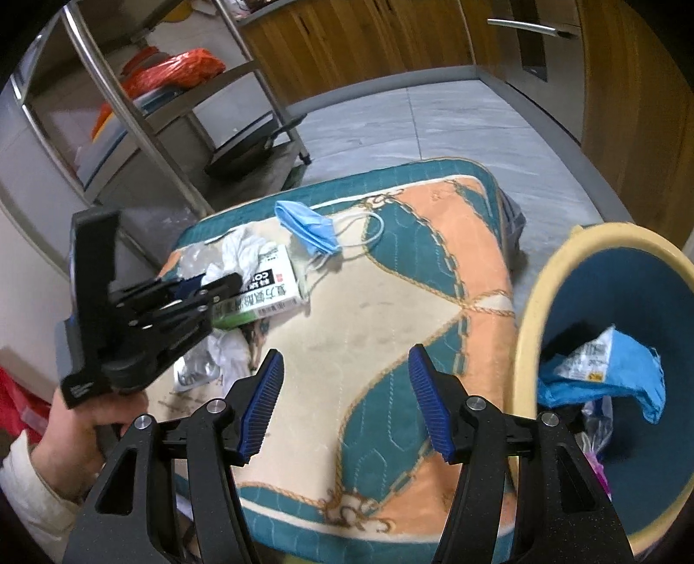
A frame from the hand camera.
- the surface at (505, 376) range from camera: 143 mm.
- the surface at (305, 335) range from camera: 224 mm.
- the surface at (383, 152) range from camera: 809 mm.
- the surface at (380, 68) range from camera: 1122 mm.
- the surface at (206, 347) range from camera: 241 mm.
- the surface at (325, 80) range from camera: 1224 mm.
